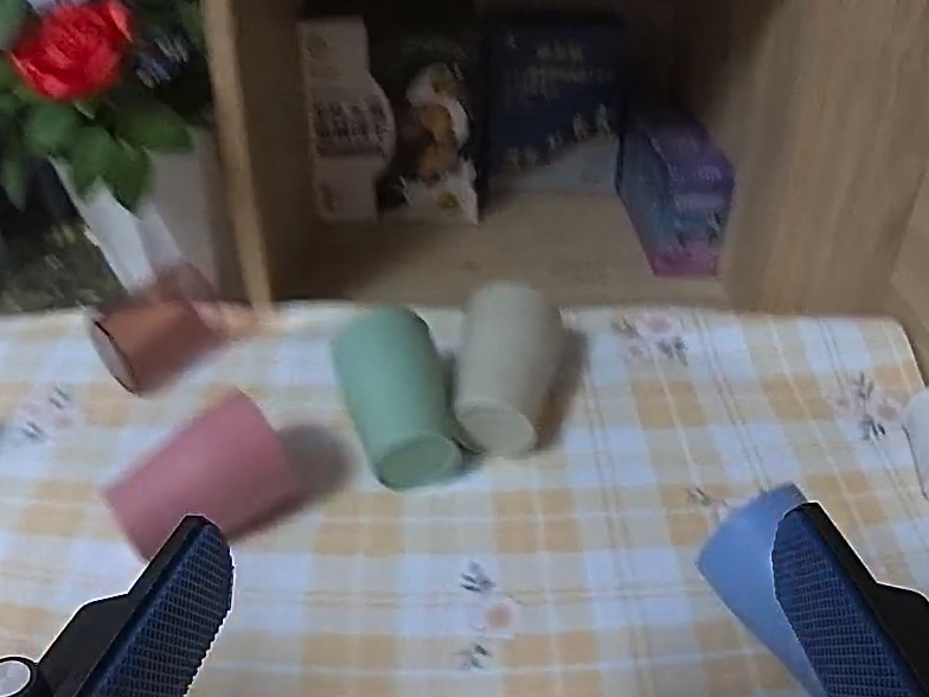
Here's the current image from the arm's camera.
1. A vertical partition drawn in the image halfway between the blue cup at column 734, row 556 and the beige cup at column 510, row 337 splits the picture in two. Which part holds the blue cup at column 734, row 556: right or left?
right
2. From the camera's view, to catch the pink cup at column 226, row 471 before it topples sideways into the beige cup at column 510, row 337, put the support on its right or left side?
right
3. If the goal is to get the blue cup at column 734, row 556 farther from the photo's vertical midline, should I tap its left or right side?
left
4. To push the pink cup at column 226, row 471 away from the green cup at column 391, row 373, should I put my hand on the right or left side of the pink cup at column 226, row 471, as seen from the camera?
right
